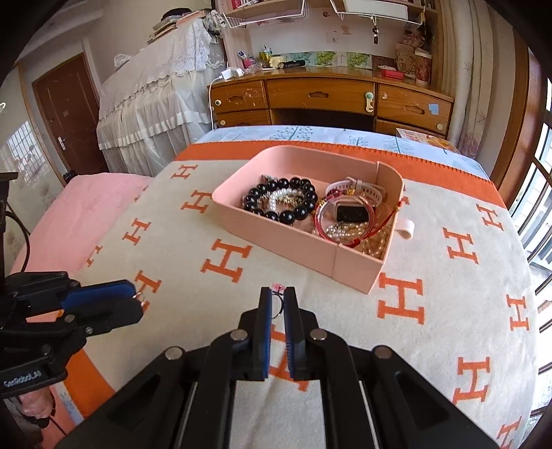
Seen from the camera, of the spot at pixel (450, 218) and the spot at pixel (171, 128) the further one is the spot at pixel (171, 128).
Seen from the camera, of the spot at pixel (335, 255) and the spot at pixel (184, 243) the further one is the spot at pixel (184, 243).
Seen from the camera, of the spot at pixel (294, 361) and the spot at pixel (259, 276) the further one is the spot at pixel (259, 276).
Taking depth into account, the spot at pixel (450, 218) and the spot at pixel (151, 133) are 157 cm apart.
